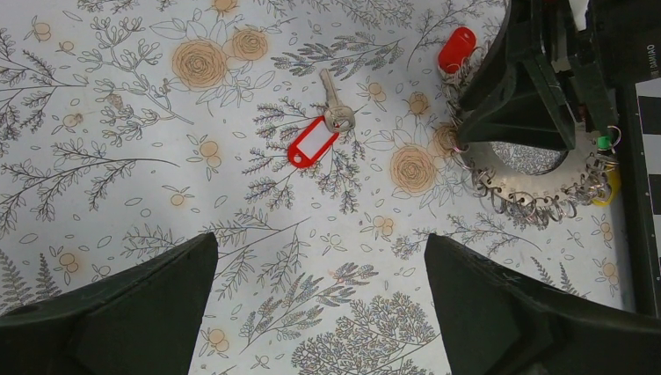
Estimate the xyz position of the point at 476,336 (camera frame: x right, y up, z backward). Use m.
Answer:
(0.039, -0.040, -0.100)

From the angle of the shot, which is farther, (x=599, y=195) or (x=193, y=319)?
(x=599, y=195)

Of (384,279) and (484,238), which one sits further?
(484,238)

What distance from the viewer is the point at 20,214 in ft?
0.786

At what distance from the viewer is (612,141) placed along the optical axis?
344 millimetres

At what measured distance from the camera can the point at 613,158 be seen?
340mm

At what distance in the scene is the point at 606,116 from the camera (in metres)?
0.214

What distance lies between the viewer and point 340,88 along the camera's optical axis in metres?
0.302

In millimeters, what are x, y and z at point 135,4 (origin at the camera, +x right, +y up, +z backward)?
(-144, 135, -278)

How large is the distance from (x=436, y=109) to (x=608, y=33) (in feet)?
0.451

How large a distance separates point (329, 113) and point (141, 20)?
15.4 cm

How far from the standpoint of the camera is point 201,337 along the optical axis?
250mm

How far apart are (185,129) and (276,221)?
0.306 feet

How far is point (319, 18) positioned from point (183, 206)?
0.183 m

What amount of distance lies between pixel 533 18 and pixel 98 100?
27.3 cm

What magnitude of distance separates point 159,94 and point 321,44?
0.130 metres

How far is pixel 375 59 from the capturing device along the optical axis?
1.028 feet

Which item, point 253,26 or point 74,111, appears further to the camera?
point 253,26

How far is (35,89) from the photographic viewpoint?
0.254 metres

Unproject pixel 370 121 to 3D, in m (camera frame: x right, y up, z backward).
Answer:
(0.032, 0.053, -0.303)

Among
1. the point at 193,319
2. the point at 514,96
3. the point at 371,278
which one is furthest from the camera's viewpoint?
the point at 371,278

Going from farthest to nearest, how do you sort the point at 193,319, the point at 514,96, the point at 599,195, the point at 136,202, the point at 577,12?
the point at 599,195 → the point at 136,202 → the point at 514,96 → the point at 577,12 → the point at 193,319

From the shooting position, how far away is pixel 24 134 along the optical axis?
9.76 inches
